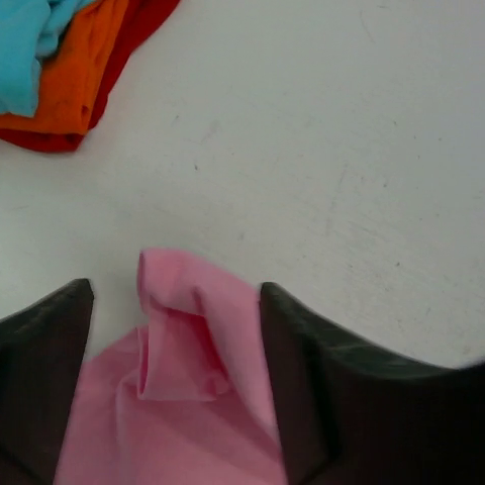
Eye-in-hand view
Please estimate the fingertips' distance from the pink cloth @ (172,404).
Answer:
4.7 inches.
